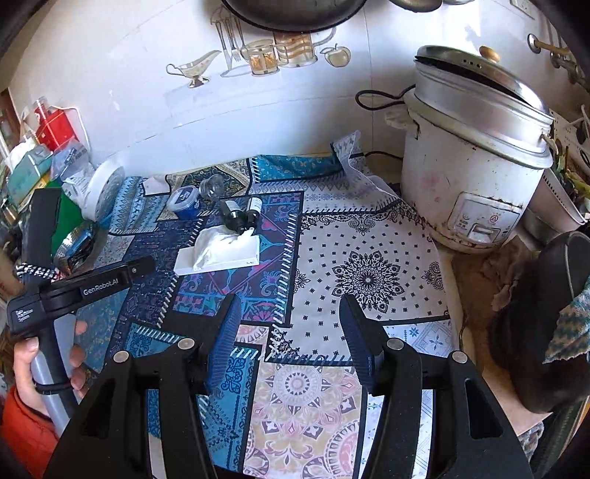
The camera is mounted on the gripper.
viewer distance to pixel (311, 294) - 30.8 centimeters
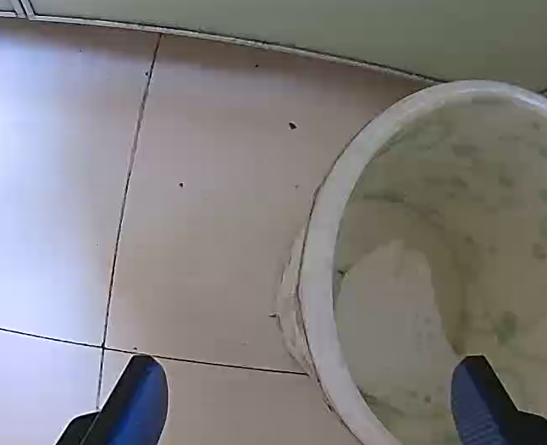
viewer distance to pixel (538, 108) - 20.6 centimeters
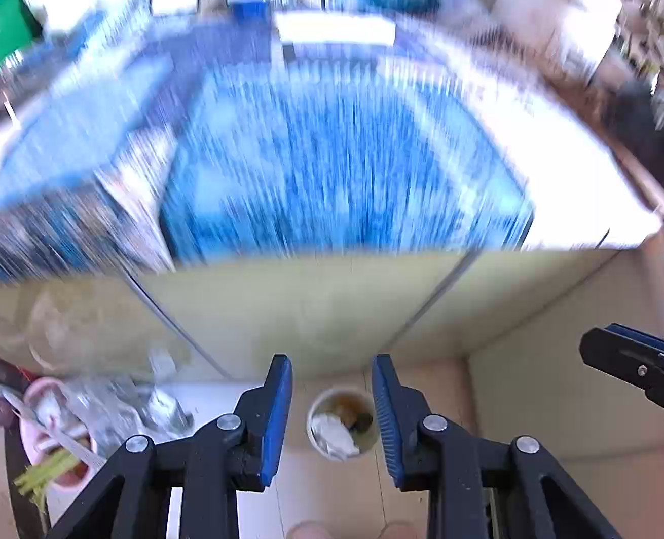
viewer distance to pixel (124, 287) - 25.8 centimeters
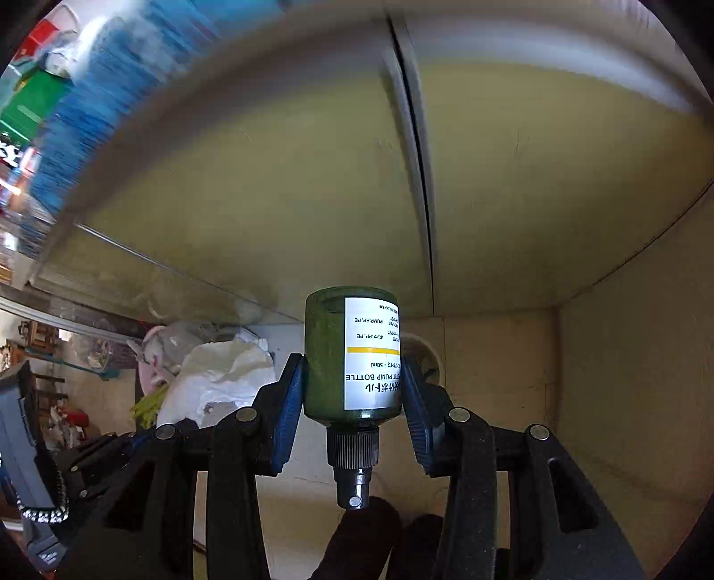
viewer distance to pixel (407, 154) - 12.4 centimeters
